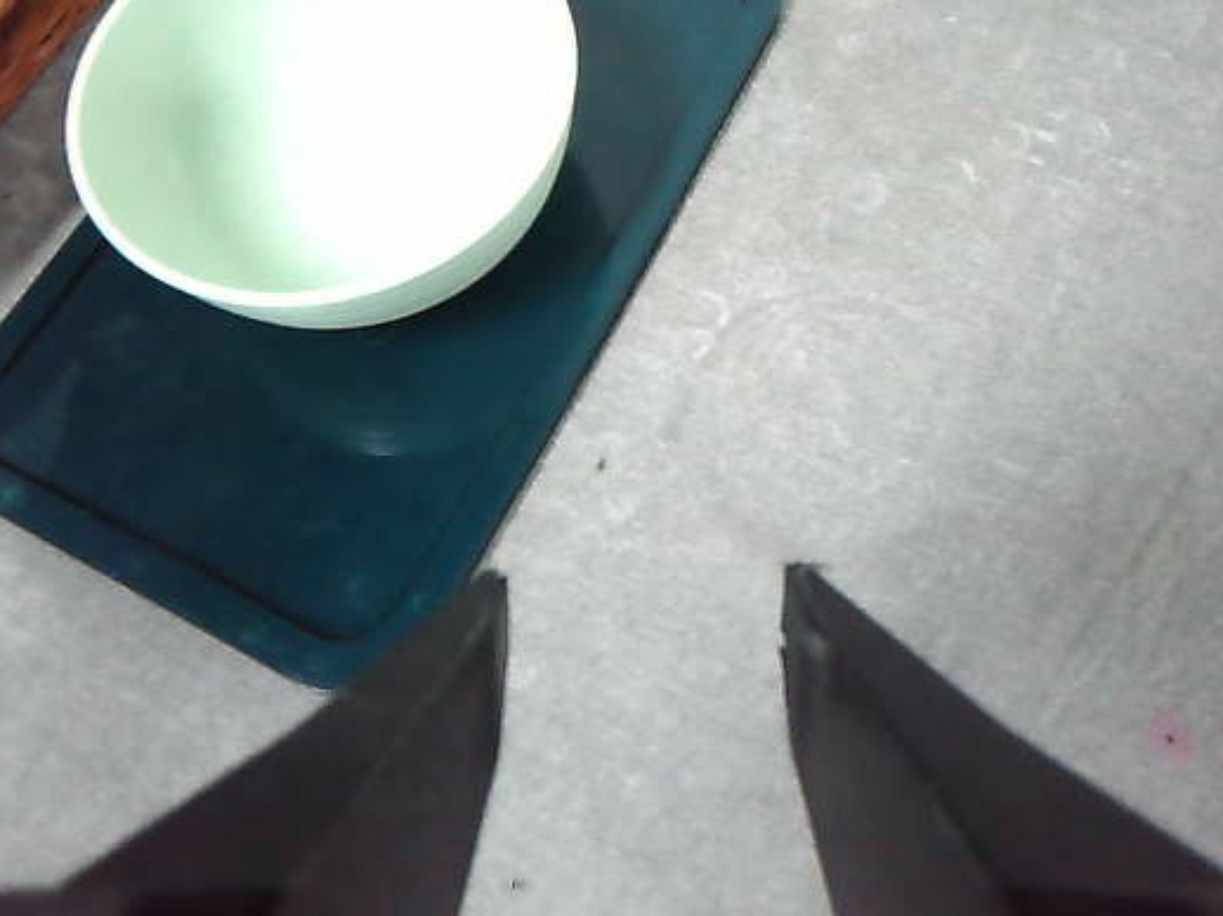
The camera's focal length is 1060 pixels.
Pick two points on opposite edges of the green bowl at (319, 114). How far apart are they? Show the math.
Actual size ≈ 13.0 cm
Edges: (91, 41), (560, 159)
Size in the image = √((560 − 91)² + (159 − 41)²) = 484 px
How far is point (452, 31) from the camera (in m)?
0.321
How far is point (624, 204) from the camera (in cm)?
32.8
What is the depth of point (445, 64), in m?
0.327
